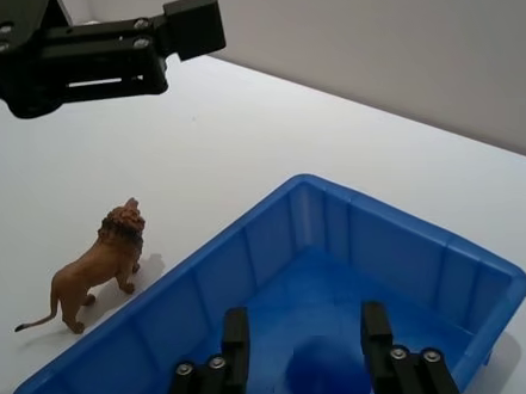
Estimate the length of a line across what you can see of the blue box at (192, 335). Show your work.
Physical size ≈ 26.9 cm
Opposite edges: (21, 384), (489, 252)
Size in pixels = √((489 − 21)² + (384 − 252)²) = 486 px
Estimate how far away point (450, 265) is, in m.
0.30
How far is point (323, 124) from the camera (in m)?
0.53
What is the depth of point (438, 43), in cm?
47.9
